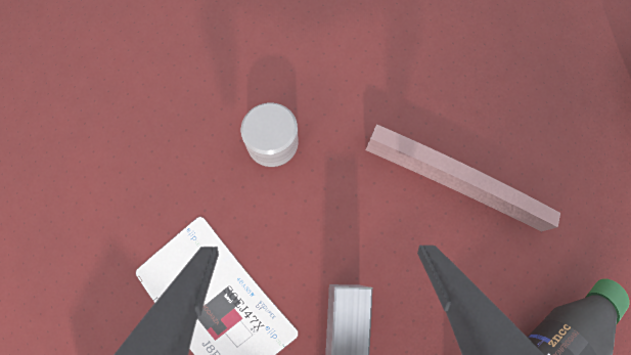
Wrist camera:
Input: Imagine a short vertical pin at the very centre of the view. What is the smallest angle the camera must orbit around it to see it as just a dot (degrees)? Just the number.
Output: 16
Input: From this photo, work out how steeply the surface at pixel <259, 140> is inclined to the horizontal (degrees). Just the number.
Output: 0
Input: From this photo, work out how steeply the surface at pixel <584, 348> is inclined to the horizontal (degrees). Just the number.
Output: 25
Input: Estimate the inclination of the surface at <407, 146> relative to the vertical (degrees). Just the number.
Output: 90
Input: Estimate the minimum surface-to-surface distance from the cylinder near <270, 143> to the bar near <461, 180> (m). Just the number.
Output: 0.040
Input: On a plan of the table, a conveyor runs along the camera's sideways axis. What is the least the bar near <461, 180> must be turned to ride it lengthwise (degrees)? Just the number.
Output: 24
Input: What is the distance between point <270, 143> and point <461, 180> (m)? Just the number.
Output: 0.107
